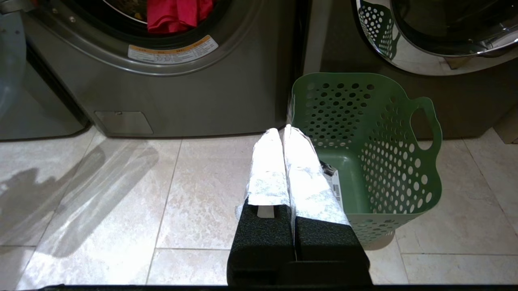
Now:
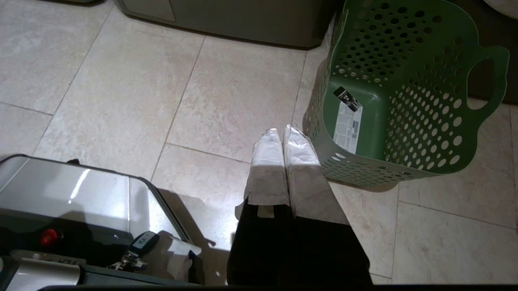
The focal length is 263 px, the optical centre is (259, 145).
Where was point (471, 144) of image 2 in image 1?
[435, 179]
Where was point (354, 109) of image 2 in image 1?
[331, 174]
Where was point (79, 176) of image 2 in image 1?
out of view
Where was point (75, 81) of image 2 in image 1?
[60, 206]
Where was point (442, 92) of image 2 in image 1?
[397, 141]
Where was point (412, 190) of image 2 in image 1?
[410, 239]
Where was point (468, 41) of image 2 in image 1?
[400, 97]
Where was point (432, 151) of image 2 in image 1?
[408, 194]
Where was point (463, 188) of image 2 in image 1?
[457, 225]
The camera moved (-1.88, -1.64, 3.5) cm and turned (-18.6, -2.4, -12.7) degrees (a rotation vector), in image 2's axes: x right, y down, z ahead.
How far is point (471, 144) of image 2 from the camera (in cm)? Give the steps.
Same point in image 1: (435, 179)
Lens distortion: small
Corrected for the turn = (435, 179) rotated by (18.6, 2.4, 12.7) degrees = (446, 133)
Parallax in x = 446 − 471 = -25 px
Pixels from centre = 446 − 259 = 187 px
Depth = (focal length × move right − pixels from centre × move ahead) / parallax = (263 × (-1.88) − 187 × 3.5) / (-25) = (-494.44 − 654.5) / (-25) = -1148.94 / (-25) = 46.0 cm
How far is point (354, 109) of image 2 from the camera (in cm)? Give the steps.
Same point in image 1: (331, 174)
Lens distortion: small
Corrected for the turn = (331, 174) rotated by (18.6, 2.4, 12.7) degrees = (345, 105)
Parallax in x = 345 − 354 = -9 px, too small to triangulate
Estimated depth ≈ 80.1 cm
